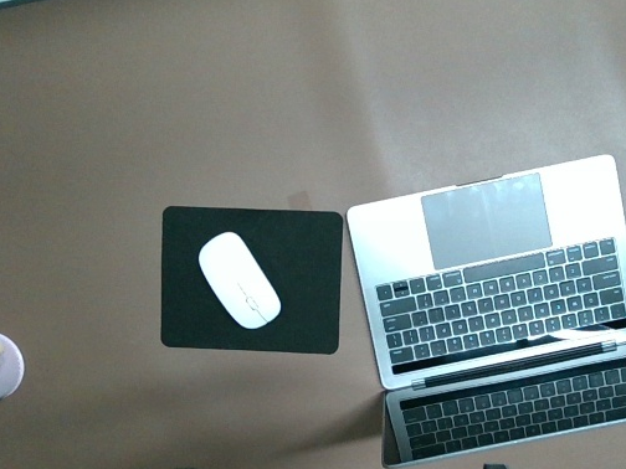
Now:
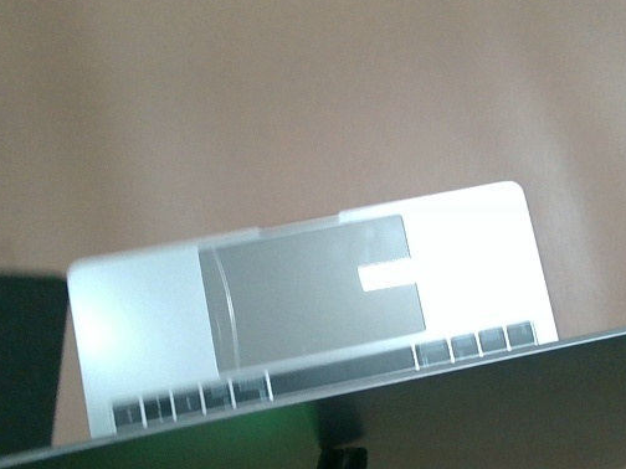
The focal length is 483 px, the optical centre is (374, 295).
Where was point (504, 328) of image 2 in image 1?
[598, 242]
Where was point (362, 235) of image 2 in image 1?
[515, 186]
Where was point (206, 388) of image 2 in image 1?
[428, 279]
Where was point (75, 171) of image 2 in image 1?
[341, 150]
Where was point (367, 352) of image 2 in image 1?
[518, 257]
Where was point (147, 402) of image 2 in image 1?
[395, 287]
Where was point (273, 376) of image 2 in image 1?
[465, 272]
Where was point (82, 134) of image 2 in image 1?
[344, 126]
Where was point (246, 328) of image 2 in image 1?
[449, 244]
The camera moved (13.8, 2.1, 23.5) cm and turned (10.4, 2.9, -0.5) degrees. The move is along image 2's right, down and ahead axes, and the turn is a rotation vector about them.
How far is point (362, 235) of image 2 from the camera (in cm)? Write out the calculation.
Match in image 1: (515, 186)
Lens distortion: small
With the camera's turn undone = (515, 186) rotated by (-10.4, -2.9, 0.5) degrees = (486, 277)
Shift in x = 486 - 362 = 124 px
Pixels from centre = 486 - 374 = 112 px
Depth = (focal length × move right - pixels from centre × move ahead) / shift = (483 × 13.8 - 112 × 23.5) / 124 = (6665.4 - 2632) / 124 = 4033.4 / 124 = 32.5 cm
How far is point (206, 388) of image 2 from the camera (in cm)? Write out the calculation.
Match in image 1: (428, 279)
Lens distortion: small
With the camera's turn undone = (428, 279) rotated by (-10.4, -2.9, 0.5) degrees = (403, 367)
Shift in x = 403 - 206 = 197 px
Pixels from centre = 403 - 374 = 29 px
Depth = (focal length × move right - pixels from centre × move ahead) / shift = (483 × 13.8 - 29 × 23.5) / 197 = (6665.4 - 681.5) / 197 = 5983.9 / 197 = 30.4 cm
